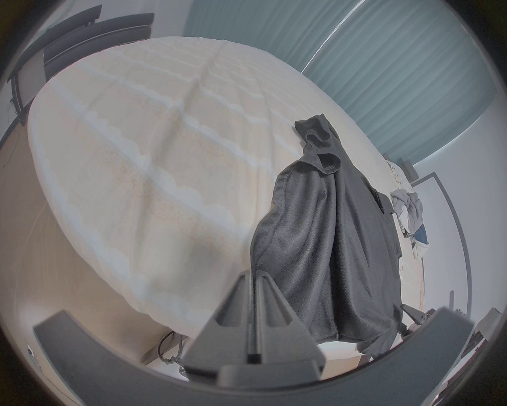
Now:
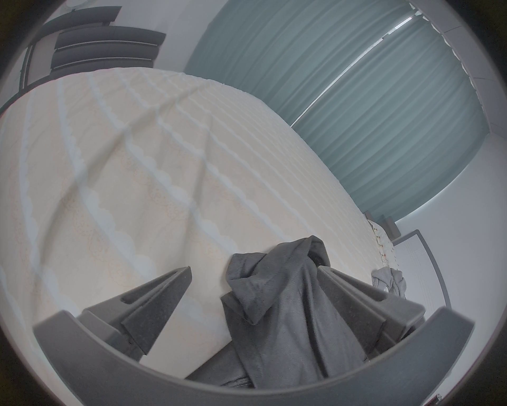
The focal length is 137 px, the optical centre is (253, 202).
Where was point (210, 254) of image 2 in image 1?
[281, 121]
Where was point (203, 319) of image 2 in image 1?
[287, 145]
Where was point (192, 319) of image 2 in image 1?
[282, 143]
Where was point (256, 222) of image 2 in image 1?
[298, 117]
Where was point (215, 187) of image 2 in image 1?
[270, 97]
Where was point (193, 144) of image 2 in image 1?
[247, 77]
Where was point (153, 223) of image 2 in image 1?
[249, 103]
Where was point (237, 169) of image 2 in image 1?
[276, 92]
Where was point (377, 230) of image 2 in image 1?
[393, 170]
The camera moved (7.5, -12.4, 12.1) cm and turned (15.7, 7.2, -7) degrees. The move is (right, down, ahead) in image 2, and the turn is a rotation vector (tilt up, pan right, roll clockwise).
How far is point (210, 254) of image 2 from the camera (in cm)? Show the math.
In image 1: (281, 121)
Lens distortion: too large to triangulate
Depth by eye ≈ 13.0 cm
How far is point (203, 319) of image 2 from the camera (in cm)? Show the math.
In image 1: (287, 145)
Lens distortion: too large to triangulate
Depth by eye ≈ 9.2 cm
